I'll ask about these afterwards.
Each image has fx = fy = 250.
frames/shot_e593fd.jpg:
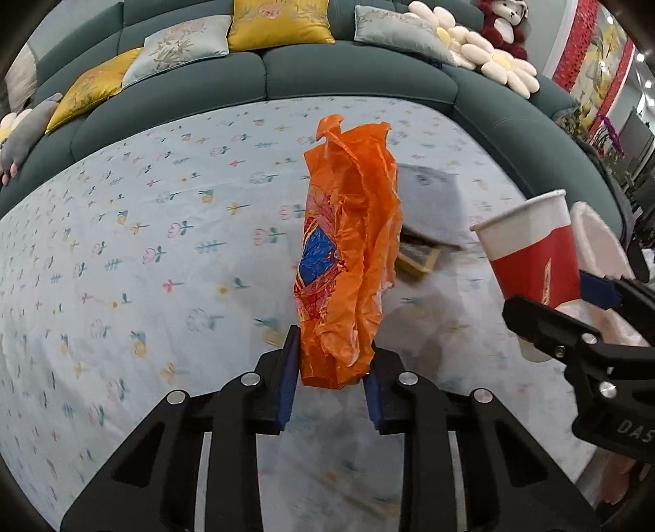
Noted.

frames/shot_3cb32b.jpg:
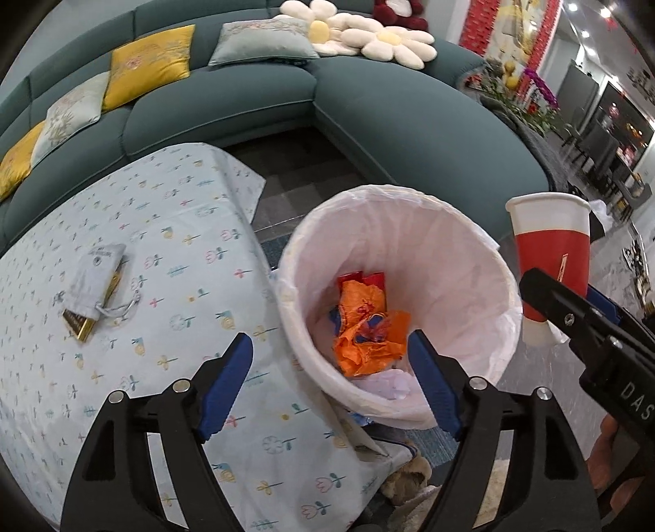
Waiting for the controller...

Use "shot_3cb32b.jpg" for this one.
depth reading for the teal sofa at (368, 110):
58.3 cm
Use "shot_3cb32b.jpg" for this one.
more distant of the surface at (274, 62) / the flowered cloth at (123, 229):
the surface at (274, 62)
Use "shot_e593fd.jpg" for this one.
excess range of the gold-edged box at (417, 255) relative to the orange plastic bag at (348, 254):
7.7 cm
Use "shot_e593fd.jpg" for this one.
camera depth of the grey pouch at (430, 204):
19.1 cm
